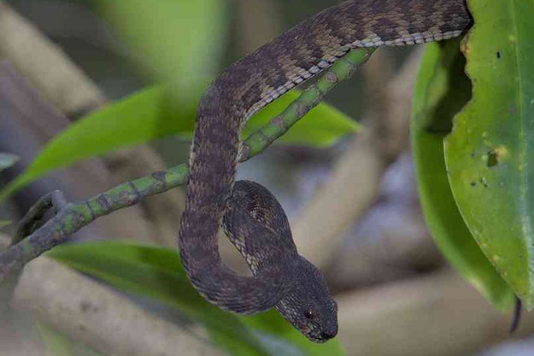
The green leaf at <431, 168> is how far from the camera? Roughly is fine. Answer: 0.50 m.
